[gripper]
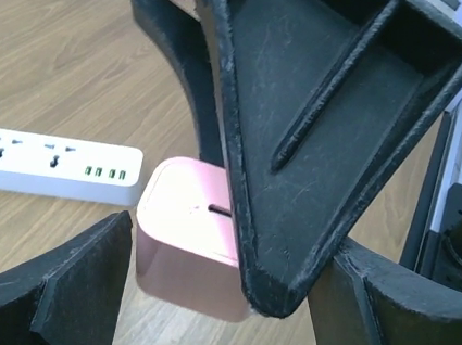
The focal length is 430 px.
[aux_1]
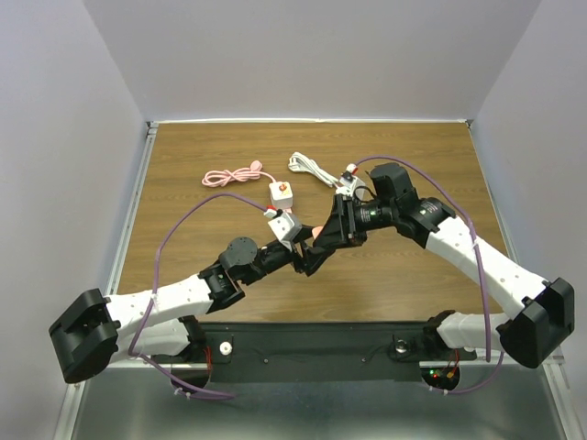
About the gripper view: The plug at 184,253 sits 5 cm from the gripper's fingertips.
